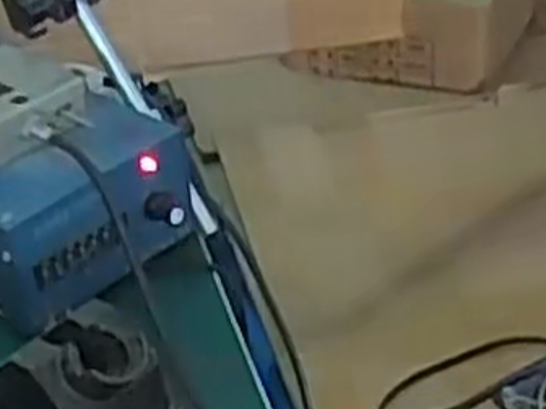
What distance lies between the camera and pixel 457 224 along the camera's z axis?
1033 mm

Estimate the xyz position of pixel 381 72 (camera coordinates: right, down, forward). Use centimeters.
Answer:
(10.5, -12.9, 117.3)

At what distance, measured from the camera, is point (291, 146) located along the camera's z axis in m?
1.074

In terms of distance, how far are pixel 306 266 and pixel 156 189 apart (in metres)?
0.383

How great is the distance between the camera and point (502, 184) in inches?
41.57

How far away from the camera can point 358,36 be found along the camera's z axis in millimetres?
841

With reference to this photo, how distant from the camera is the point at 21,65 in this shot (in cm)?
59.2

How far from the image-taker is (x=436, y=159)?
104.8 centimetres

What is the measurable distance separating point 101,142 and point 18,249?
0.072 meters

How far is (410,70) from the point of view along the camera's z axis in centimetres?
116.4

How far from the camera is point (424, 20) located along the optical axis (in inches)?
44.29

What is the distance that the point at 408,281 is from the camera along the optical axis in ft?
3.229

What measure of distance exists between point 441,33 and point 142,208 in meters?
0.618

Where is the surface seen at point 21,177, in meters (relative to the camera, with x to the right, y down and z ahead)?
(-0.121, -0.013, 0.562)

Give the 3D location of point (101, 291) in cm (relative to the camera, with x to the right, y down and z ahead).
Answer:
(-8.5, 4.3, 58.2)
